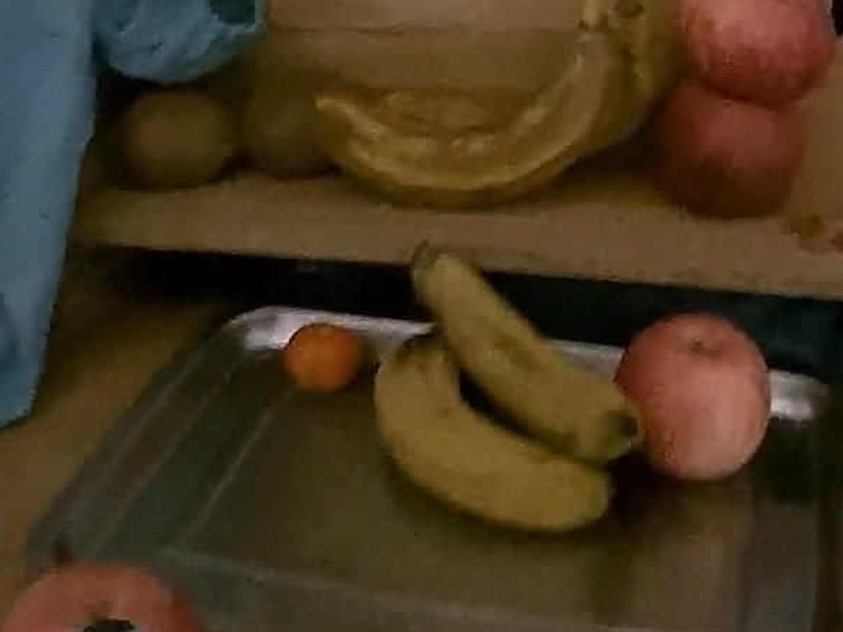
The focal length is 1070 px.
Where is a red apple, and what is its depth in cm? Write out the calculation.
Position in the image: (692, 373)
Endpoints: (670, 316), (730, 476)
Size in the image = sqrt((730 - 670)^2 + (476 - 316)^2) = 171 px
True size ≈ 6.6 cm
Distance from the camera = focal length * true size / size in the image = 1070 * 6.6 / 171 = 41.3 cm
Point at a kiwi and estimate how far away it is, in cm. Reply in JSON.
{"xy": [178, 135], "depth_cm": 49.7}
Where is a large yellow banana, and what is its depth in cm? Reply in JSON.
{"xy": [510, 483], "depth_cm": 37.9}
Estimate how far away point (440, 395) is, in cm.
41.3
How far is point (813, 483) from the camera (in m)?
0.401
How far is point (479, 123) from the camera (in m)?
0.486
